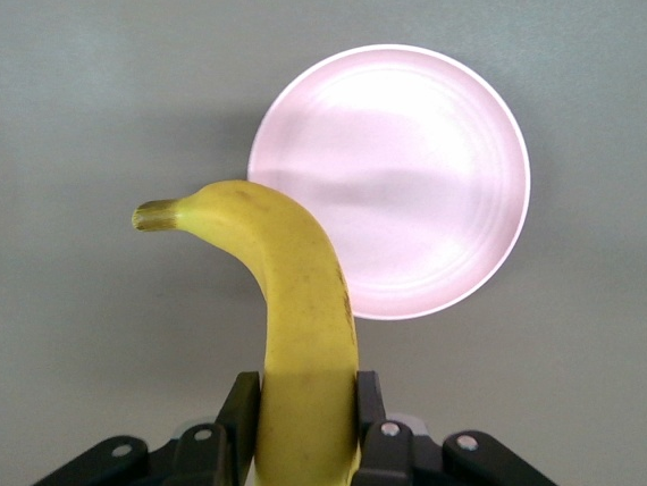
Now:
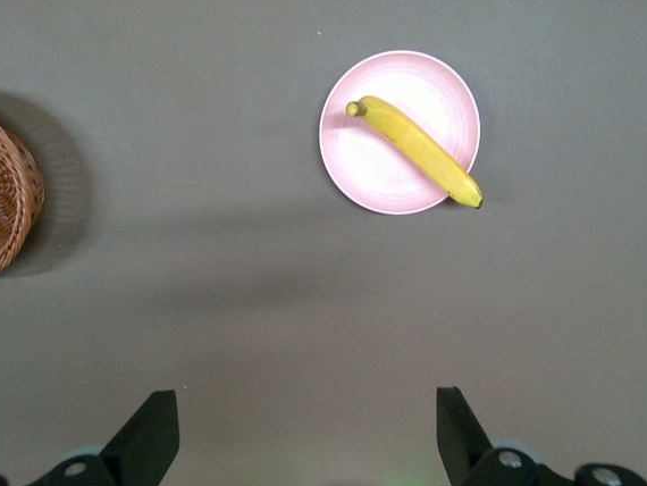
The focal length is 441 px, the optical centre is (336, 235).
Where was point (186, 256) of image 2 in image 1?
[74, 321]
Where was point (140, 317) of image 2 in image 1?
[21, 388]
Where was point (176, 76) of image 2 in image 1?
[40, 59]
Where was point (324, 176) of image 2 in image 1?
hidden
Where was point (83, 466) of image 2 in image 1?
on the gripper
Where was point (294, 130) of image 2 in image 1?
[222, 160]
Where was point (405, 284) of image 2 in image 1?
hidden
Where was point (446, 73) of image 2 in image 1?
[482, 89]
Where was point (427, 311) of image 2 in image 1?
hidden
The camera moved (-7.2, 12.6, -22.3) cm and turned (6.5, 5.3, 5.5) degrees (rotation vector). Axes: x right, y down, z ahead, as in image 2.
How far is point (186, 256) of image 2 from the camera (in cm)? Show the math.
Same point in image 1: (74, 321)
Lens distortion: small
Corrected for the turn = (74, 321) rotated by (-6.5, -5.3, -5.5) degrees = (18, 411)
Disparity in x = 18 - 186 = -168 px
Pixels from centre = 18 - 336 = -318 px
Depth = (focal length * move right - pixels from centre * move ahead) / disparity = (441 * (-7.2) - (-318) * (-22.3)) / (-168) = (-3175.2 - 7091.4) / (-168) = -10266.6 / (-168) = 61.1 cm
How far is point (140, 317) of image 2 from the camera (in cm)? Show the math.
Same point in image 1: (21, 388)
Lens distortion: small
Corrected for the turn = (21, 388) rotated by (-6.5, -5.3, -5.5) degrees = (-44, 497)
Disparity in x = -44 - 140 = -184 px
Pixels from centre = -44 - 336 = -380 px
Depth = (focal length * move right - pixels from centre * move ahead) / disparity = (441 * (-7.2) - (-380) * (-22.3)) / (-184) = (-3175.2 - 8474) / (-184) = -11649.2 / (-184) = 63.3 cm
